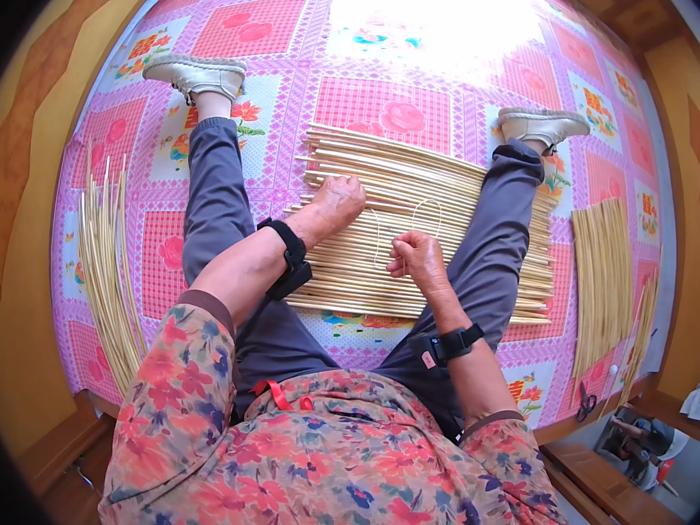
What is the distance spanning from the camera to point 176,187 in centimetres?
49.2

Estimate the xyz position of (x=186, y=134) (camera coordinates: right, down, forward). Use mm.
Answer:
(-377, -285, 477)

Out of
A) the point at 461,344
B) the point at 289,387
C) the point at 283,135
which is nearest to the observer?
the point at 461,344

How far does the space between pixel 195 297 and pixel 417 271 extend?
287mm

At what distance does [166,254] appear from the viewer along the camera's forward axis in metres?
0.51

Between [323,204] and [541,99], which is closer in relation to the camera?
[323,204]

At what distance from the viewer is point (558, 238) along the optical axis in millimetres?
527

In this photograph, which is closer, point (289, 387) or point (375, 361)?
point (289, 387)

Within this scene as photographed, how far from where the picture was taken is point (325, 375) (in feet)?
1.28

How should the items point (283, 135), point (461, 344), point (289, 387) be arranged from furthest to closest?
1. point (283, 135)
2. point (289, 387)
3. point (461, 344)

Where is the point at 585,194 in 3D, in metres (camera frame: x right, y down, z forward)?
(0.668, -0.196, 0.532)

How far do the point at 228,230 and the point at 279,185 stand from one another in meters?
0.15

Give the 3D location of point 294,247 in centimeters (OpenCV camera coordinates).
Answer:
(-6.8, -1.8, 32.7)

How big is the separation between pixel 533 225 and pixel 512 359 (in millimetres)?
326

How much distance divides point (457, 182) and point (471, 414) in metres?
0.43

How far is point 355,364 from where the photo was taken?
1.695 feet

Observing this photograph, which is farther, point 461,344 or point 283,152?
point 283,152

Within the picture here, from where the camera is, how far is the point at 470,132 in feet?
1.65

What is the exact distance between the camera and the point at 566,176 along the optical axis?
524mm

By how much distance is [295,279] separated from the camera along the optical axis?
369 mm

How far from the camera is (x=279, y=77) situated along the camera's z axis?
47.5 cm

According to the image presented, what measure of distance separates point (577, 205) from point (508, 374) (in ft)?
1.63

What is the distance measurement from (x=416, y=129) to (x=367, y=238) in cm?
25.4
